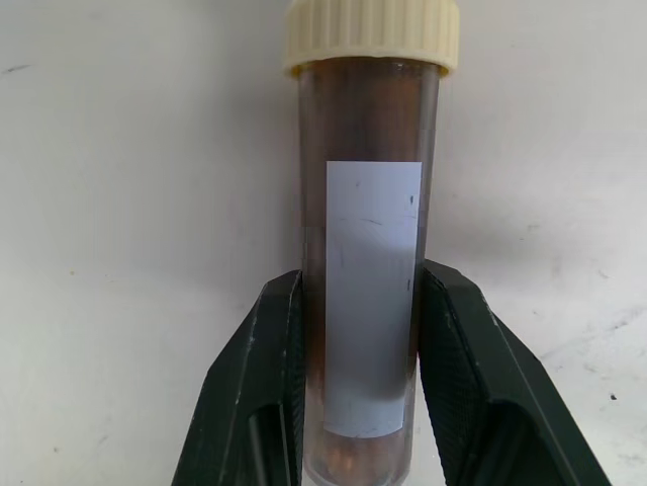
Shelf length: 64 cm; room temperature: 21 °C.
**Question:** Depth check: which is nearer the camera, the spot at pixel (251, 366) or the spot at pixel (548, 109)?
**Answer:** the spot at pixel (251, 366)

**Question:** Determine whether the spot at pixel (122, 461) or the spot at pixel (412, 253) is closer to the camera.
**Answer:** the spot at pixel (412, 253)

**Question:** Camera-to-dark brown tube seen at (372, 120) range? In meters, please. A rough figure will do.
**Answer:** 0.07 metres

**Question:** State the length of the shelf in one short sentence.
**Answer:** The shelf is 64 cm long.

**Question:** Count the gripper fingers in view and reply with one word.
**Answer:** Two

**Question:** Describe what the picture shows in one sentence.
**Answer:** A black gripper holds a clear tube with brownish contents, a blank white label and a cream ribbed cap over a scuffed white surface.

